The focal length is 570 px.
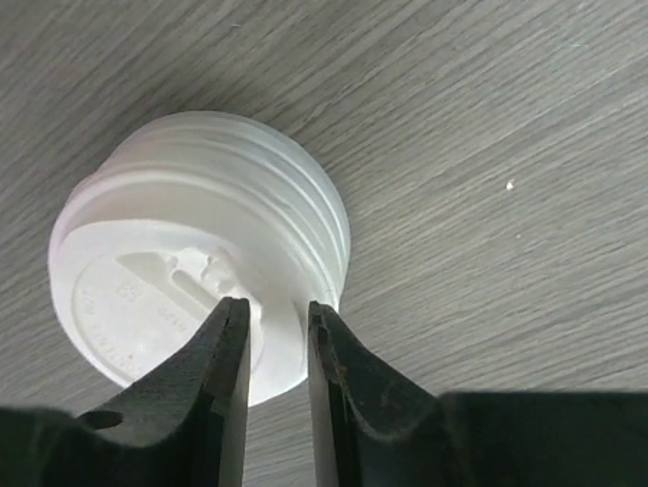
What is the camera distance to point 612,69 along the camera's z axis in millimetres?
154

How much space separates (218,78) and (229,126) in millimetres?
16

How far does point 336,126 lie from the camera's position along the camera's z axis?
17.2cm

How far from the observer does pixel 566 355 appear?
0.21m

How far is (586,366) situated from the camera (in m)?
0.21

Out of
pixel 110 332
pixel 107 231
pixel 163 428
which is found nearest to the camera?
pixel 163 428

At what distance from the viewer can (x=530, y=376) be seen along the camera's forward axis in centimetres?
21.4

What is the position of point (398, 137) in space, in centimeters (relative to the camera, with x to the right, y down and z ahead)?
(2.2, -3.2, 17.1)

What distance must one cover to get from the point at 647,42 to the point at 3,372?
28.2 centimetres

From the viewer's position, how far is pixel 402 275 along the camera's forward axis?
19.8 cm

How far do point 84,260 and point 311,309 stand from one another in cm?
6.3

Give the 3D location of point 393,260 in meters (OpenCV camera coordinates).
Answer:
(0.024, 0.006, 0.195)

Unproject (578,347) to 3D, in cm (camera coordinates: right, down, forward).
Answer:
(9.0, 3.7, 20.5)

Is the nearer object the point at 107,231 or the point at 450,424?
the point at 450,424

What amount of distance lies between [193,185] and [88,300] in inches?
1.93

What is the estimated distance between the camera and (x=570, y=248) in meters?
0.18

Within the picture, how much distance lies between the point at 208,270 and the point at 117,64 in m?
0.07

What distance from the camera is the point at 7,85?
178 millimetres

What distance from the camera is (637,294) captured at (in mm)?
190

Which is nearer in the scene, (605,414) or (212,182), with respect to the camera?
(605,414)

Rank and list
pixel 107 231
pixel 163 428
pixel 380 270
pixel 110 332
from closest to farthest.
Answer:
pixel 163 428 → pixel 107 231 → pixel 110 332 → pixel 380 270

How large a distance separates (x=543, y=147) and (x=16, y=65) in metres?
0.17

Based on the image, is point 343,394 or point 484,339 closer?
point 343,394
